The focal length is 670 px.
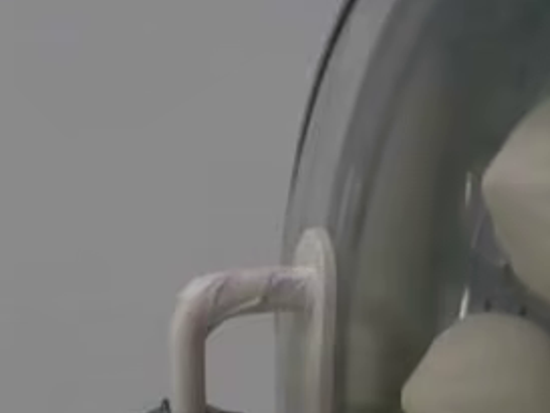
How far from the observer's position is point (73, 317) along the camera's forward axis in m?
0.506

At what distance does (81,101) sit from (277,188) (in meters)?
0.179

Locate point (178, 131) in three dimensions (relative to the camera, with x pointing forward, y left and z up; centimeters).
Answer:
(55.9, 8.3, 6.2)

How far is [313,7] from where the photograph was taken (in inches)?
24.00

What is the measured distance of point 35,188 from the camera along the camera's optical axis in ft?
1.707

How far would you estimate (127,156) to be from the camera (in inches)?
21.43

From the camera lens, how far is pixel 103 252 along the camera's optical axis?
1.714ft

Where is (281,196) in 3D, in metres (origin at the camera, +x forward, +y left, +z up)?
(0.568, -0.002, 0.008)

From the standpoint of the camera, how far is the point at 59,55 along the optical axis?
0.549 metres

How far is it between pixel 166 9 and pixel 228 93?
92 millimetres

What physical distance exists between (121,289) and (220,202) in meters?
0.109

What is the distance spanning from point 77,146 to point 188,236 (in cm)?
11.9

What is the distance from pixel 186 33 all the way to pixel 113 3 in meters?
0.068

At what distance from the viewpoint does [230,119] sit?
0.571 metres

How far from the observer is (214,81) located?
1.887 ft

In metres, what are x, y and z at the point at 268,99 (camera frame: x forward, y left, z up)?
(0.583, 0.008, 0.089)

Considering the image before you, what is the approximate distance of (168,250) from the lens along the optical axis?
53.5 cm

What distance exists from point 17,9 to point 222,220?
0.823 ft
